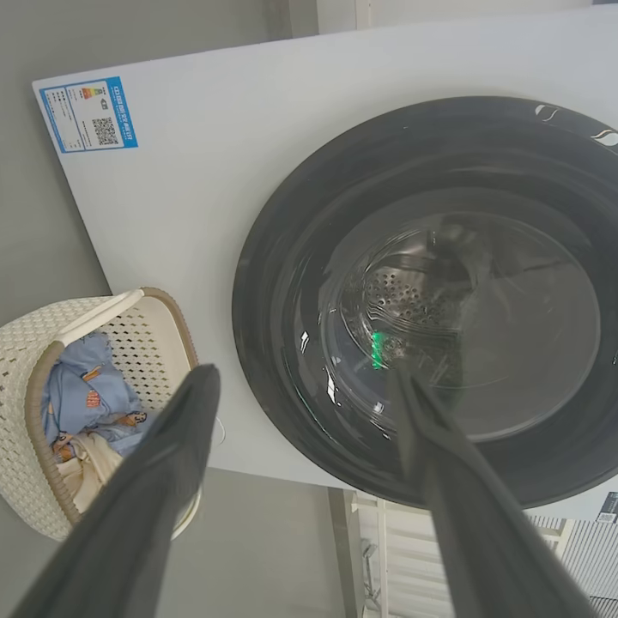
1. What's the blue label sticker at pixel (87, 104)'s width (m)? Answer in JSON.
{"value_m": 0.066}
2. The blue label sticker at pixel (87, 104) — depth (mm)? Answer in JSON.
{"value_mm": 427}
